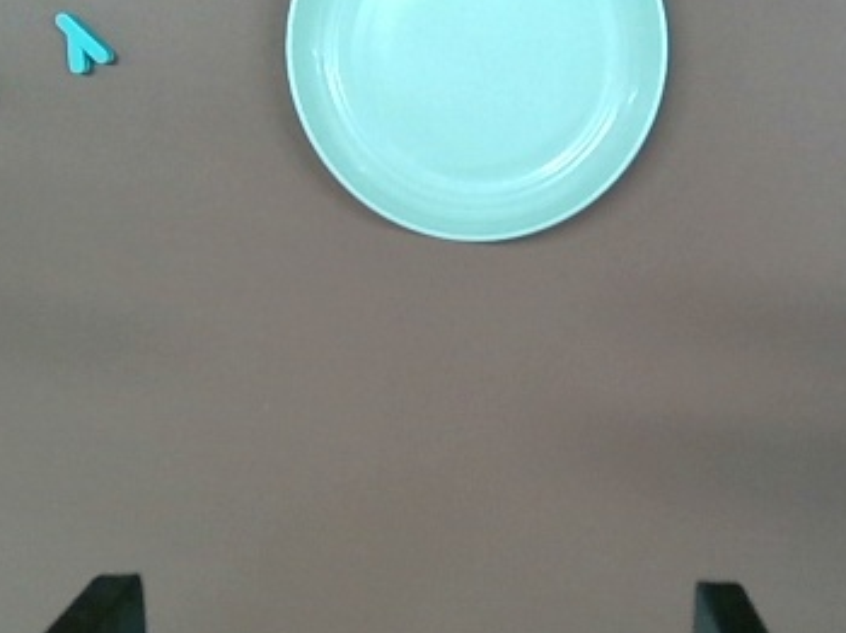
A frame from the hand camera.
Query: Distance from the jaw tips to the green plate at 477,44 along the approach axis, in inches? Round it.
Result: About 14 inches along the axis.
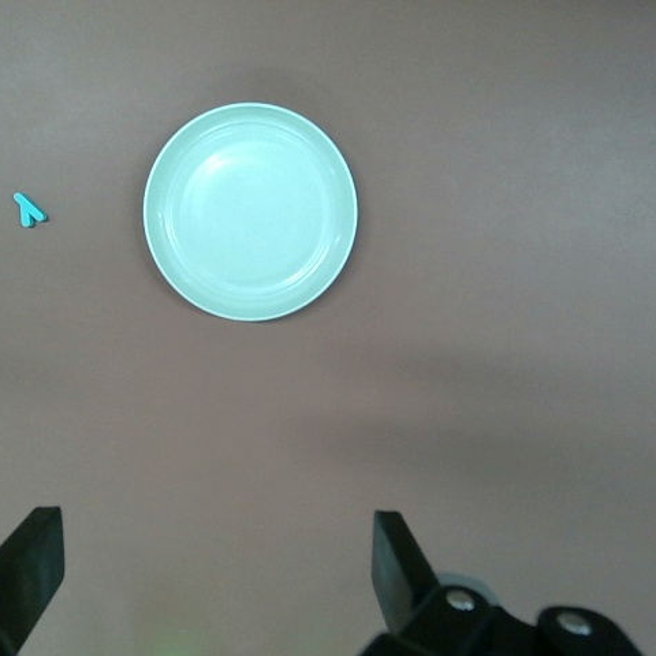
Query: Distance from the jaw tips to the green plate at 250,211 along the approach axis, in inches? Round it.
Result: About 14 inches along the axis.
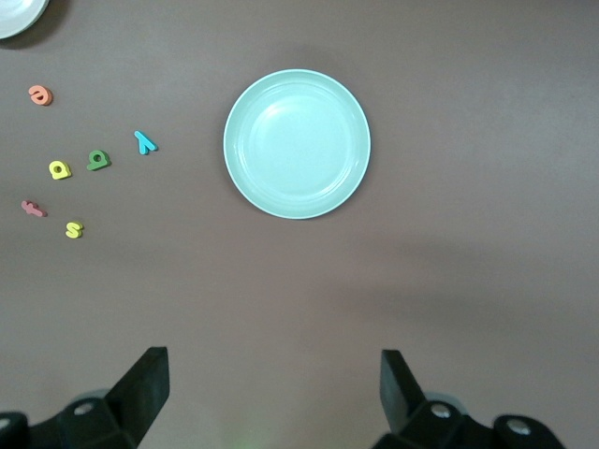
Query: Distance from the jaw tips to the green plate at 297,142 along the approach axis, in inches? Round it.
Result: About 14 inches along the axis.
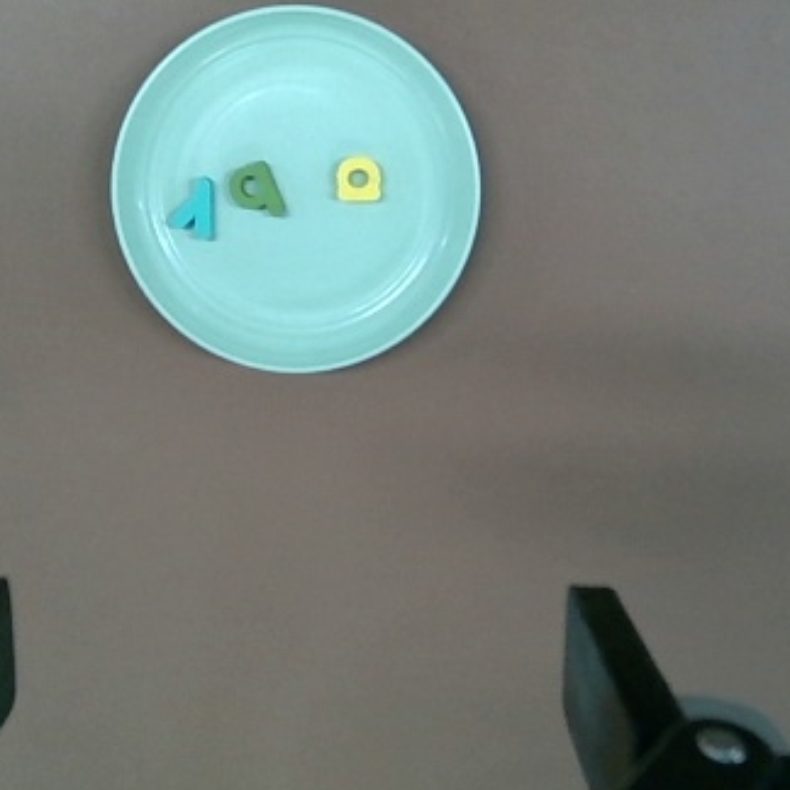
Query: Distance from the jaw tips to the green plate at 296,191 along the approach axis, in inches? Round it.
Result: About 15 inches along the axis.
